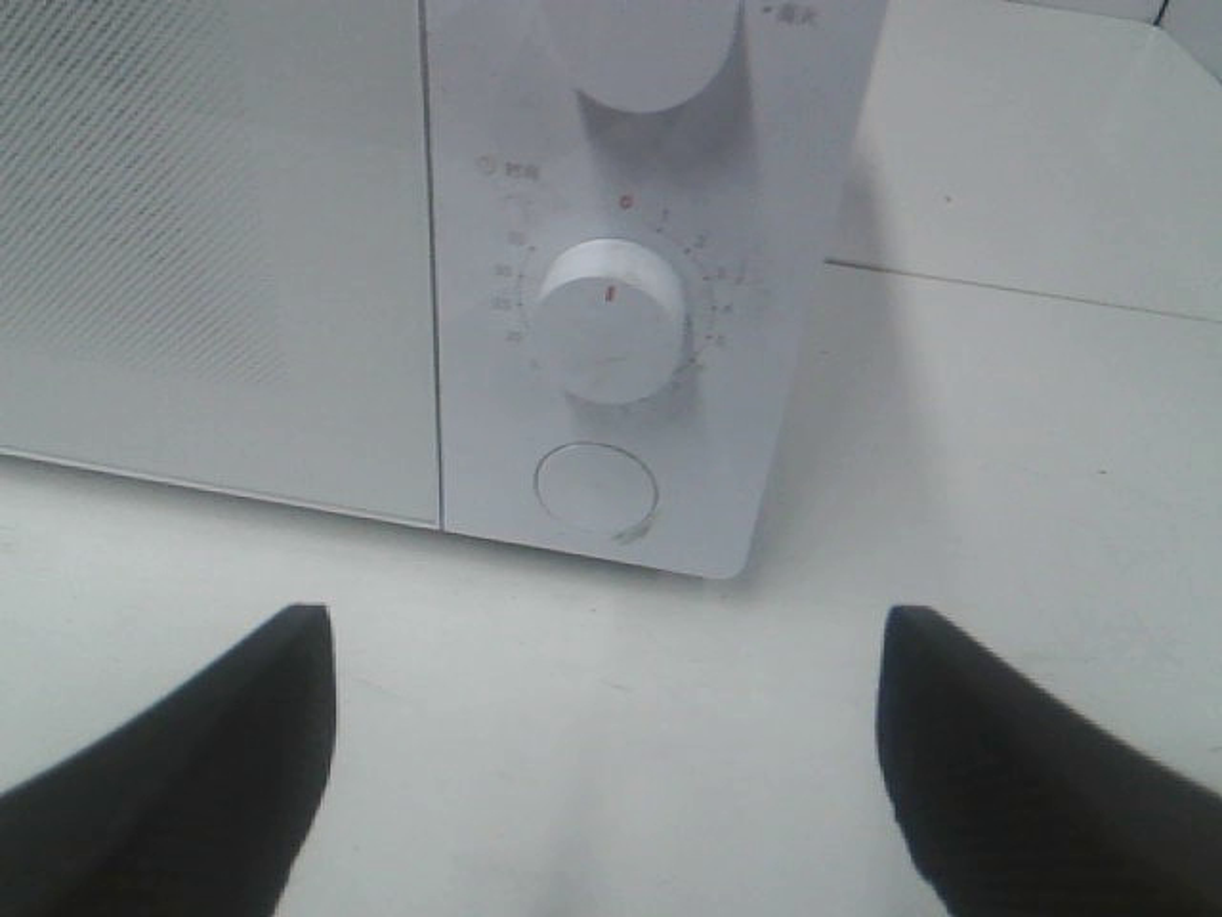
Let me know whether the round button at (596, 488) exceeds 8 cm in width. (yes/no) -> No
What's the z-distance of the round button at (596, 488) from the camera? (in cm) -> Around 27.3 cm
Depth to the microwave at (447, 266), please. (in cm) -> Around 23.7 cm
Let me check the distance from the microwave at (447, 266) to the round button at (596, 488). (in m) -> Around 0.077 m
